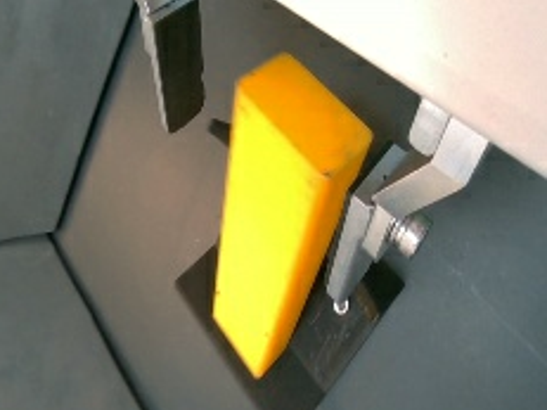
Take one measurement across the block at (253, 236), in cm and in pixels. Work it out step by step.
Actual size ~ 14.8 cm
Edges: (218, 323), (317, 82)
Size in pixels = sqrt((317 - 218)**2 + (323 - 82)**2) = 261 px
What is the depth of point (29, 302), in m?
0.394
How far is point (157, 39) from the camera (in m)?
0.136
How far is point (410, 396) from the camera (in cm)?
23.2
